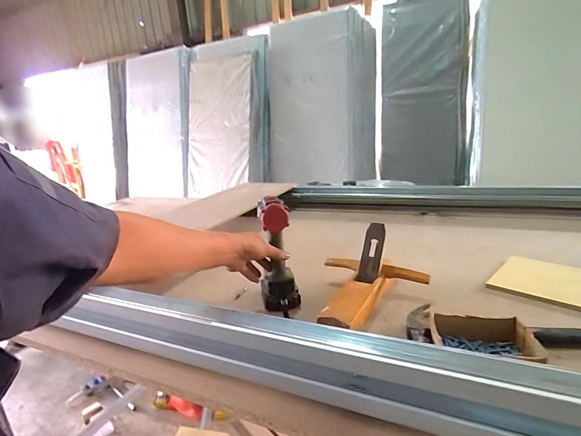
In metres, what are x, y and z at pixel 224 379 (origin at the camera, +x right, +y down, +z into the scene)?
(-0.099, 0.242, 0.524)

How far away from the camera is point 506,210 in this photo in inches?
49.84

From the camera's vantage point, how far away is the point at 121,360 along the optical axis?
59.4 cm

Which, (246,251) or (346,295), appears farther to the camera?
(346,295)

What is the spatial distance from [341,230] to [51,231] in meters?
1.01

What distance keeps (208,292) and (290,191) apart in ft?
2.71

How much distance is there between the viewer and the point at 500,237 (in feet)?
3.38

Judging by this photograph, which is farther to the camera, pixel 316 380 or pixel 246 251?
pixel 246 251

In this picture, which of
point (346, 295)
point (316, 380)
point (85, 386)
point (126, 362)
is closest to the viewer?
point (316, 380)

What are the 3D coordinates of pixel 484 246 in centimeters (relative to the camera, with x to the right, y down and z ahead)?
(51.0, 7.6, 94.9)

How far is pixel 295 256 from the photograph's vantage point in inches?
41.10

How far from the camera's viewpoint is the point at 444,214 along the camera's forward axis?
4.403 ft

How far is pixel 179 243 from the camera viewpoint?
0.48 m

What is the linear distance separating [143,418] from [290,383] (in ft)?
5.28

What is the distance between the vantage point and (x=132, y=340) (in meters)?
0.60

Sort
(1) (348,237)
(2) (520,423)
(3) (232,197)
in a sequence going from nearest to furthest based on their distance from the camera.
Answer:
1. (2) (520,423)
2. (1) (348,237)
3. (3) (232,197)

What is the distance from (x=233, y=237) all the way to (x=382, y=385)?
1.037 feet

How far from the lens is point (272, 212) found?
0.69 meters

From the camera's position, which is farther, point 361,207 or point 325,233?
point 361,207

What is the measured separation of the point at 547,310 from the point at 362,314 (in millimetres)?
339

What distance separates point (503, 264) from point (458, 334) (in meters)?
0.35

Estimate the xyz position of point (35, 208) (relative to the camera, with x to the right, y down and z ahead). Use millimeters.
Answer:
(-191, -7, 257)

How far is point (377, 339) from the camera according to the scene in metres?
0.47
